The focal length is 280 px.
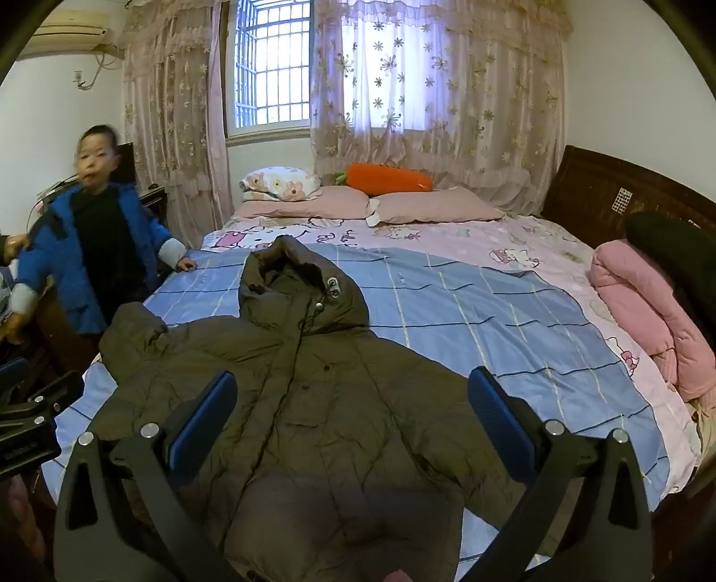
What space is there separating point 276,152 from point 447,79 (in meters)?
1.120

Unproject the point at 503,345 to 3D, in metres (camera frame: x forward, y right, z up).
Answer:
(0.547, 0.332, -0.121)

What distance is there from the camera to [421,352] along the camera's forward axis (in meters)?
0.549

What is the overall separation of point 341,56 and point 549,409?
5.757 feet

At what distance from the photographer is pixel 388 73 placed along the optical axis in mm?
1174

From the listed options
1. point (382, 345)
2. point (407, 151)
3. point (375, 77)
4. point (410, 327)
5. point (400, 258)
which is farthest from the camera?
point (407, 151)

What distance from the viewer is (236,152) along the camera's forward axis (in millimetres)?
1478

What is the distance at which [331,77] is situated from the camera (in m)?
1.198

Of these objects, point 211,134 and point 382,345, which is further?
point 211,134

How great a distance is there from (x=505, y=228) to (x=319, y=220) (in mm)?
924

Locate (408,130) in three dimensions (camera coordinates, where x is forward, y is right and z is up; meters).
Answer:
(1.372, 0.306, 0.923)

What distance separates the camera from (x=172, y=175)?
1.397m

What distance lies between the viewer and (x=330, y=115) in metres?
1.329

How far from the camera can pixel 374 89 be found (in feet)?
4.056

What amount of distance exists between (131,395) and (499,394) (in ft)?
1.787

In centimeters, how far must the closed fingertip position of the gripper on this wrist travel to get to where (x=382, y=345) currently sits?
39.1

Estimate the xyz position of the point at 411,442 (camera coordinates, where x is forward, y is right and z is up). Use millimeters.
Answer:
(334, 77, -207)

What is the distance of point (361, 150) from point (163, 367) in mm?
1459

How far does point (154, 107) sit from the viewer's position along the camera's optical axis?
1147mm

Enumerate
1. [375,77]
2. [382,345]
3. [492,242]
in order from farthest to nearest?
1. [375,77]
2. [492,242]
3. [382,345]

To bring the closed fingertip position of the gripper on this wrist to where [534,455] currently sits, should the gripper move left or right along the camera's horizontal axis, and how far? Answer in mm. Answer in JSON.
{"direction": "right", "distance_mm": 47}

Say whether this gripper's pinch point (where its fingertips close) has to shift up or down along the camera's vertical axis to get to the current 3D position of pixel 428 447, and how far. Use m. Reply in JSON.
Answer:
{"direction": "down", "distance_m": 0.165}

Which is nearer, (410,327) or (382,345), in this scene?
(382,345)

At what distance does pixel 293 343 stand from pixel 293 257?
0.238 metres

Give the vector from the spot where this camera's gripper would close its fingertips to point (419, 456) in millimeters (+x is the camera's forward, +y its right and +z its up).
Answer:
(181, 83, -181)

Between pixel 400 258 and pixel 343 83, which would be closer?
pixel 400 258

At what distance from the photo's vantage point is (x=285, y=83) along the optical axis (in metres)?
1.795
